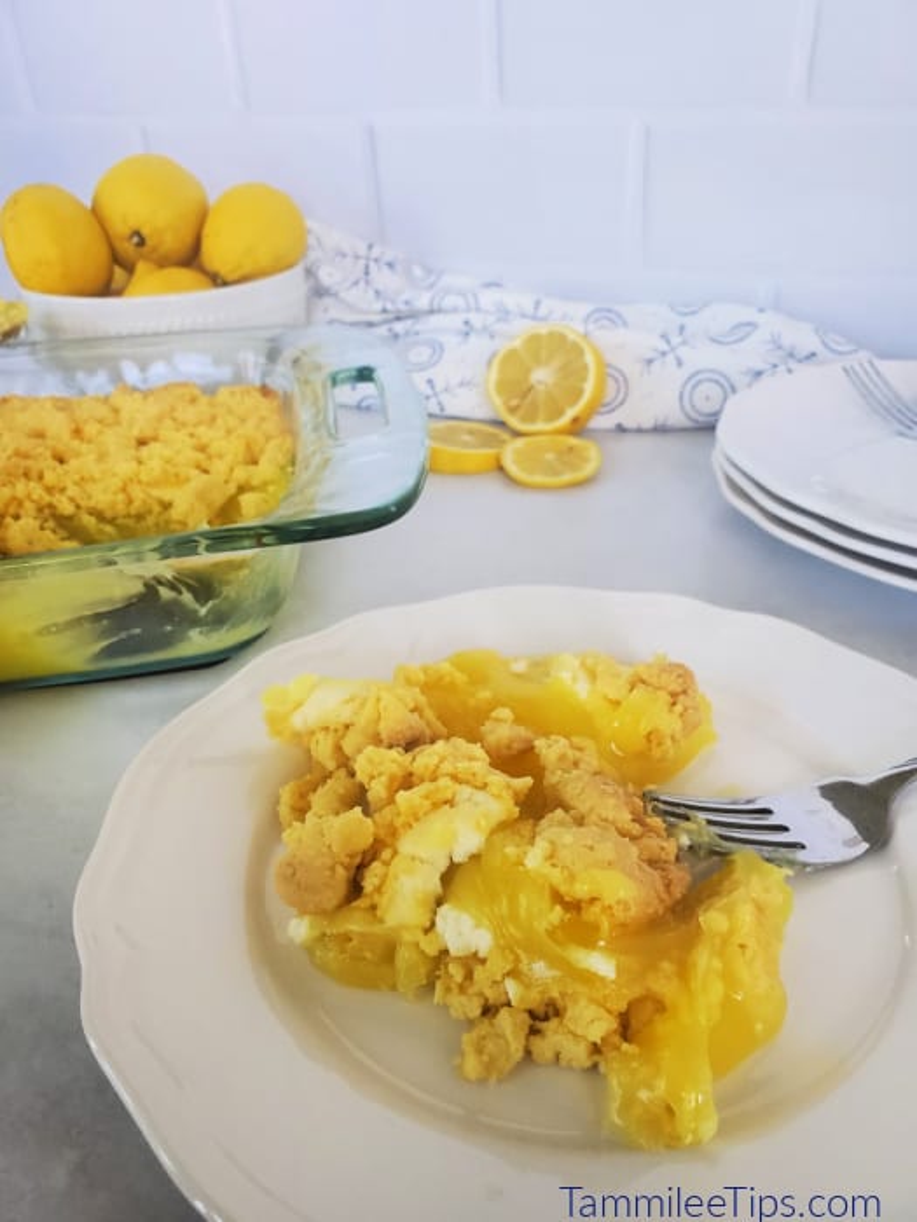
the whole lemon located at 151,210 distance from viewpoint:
71.1 cm
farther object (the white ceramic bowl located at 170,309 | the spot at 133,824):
The white ceramic bowl located at 170,309
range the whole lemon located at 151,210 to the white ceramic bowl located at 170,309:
5.2 cm
